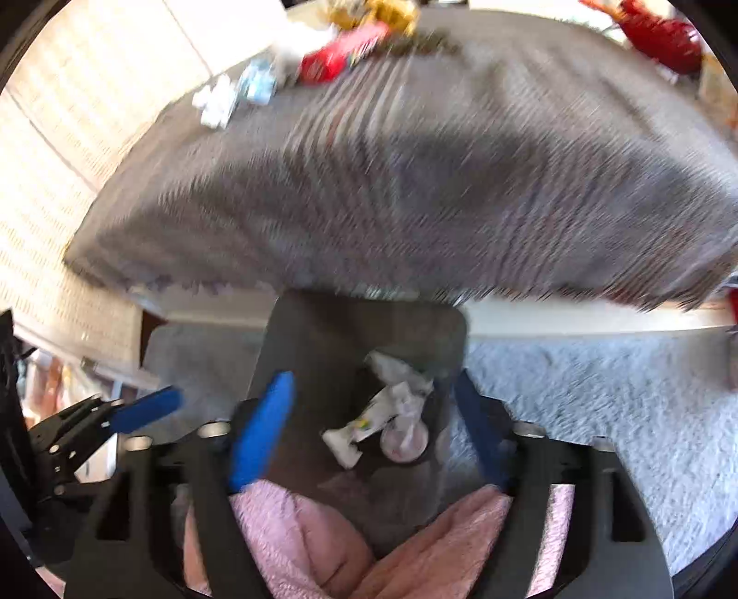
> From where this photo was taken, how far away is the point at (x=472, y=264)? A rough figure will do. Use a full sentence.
The range from the camera to the point at (x=472, y=264) is 0.20 m.
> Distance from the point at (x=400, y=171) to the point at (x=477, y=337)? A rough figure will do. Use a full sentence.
The distance of the point at (x=477, y=337) from the point at (x=400, y=171) is about 0.35 m.
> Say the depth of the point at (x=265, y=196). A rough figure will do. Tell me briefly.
The point at (x=265, y=196) is at a depth of 0.16 m.
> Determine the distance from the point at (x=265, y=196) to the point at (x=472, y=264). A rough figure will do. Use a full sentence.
A string stretched from the point at (x=265, y=196) to the point at (x=472, y=264) would measure 0.15 m.
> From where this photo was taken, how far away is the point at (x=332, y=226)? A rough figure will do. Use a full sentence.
The range from the camera to the point at (x=332, y=226) is 0.18 m.
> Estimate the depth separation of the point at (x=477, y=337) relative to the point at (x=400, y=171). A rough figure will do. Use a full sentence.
The depth gap between the point at (x=400, y=171) and the farther point at (x=477, y=337) is 0.29 m.
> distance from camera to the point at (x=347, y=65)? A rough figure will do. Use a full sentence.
From the lens, the point at (x=347, y=65) is about 0.18 m away.
